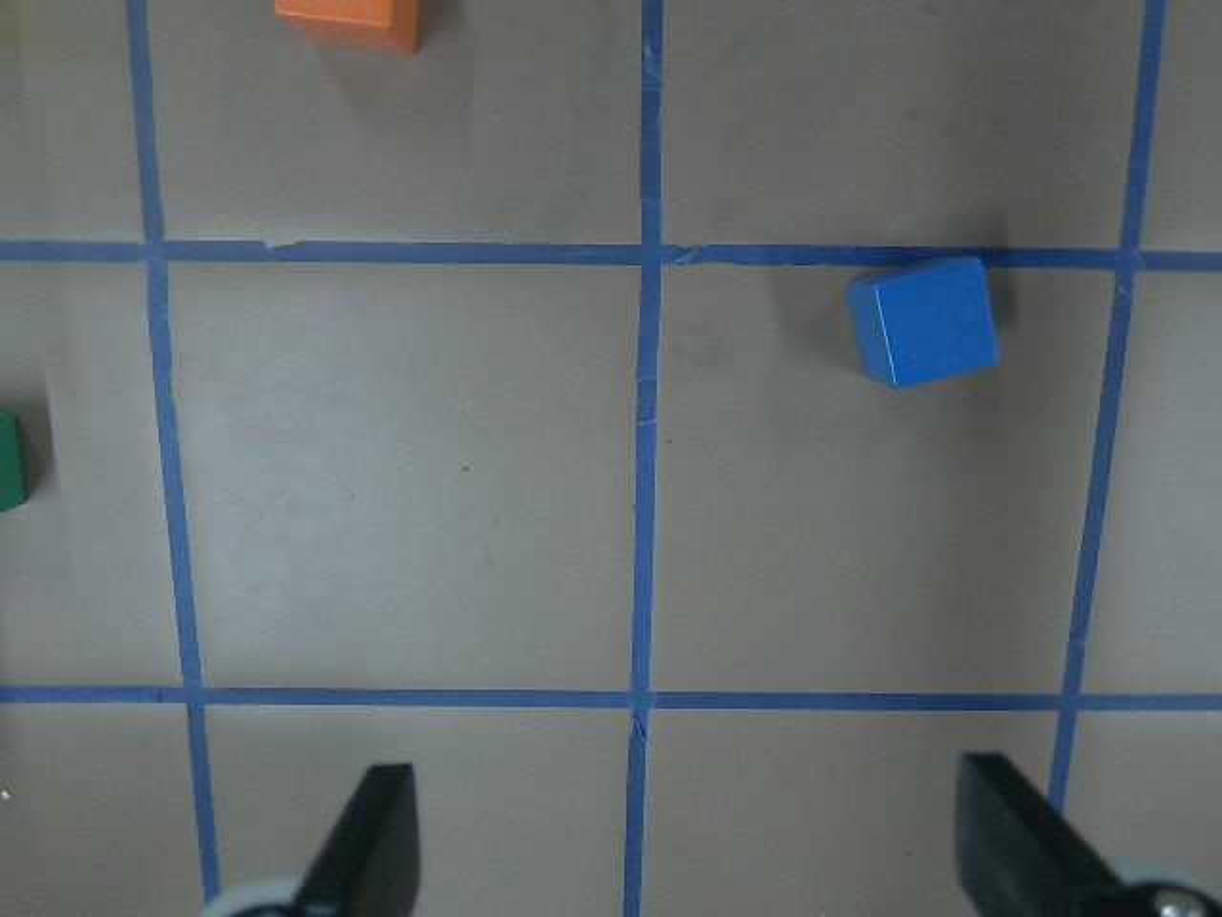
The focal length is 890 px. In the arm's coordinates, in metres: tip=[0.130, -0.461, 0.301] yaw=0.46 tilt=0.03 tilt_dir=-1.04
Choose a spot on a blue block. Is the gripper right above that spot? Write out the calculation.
Blue block: pixel (923, 319)
Where the gripper would land: (637, 484)
Offset right in the image: about 0.128 m
Offset up in the image: about 0.082 m
Image right, in the arm's axes = (cos(yaw), sin(yaw)) = (cos(0.46), sin(0.46)) = (0.896, 0.444)
Image up, in the arm's axes = (-sin(yaw), cos(yaw)) = (-0.444, 0.896)
Move = offset right * image right + offset up * image up = 0.128 * (0.896, 0.444) + 0.082 * (-0.444, 0.896) = (0.078, 0.130) m
Goal = tip + move = (0.130, -0.461) + (0.078, 0.130) = (0.208, -0.331) m
Distance to move = sqrt(0.078^2 + 0.130^2) = 0.152 m
Lined up (within 0.02 m)? 0.152 >= 0.02, so no
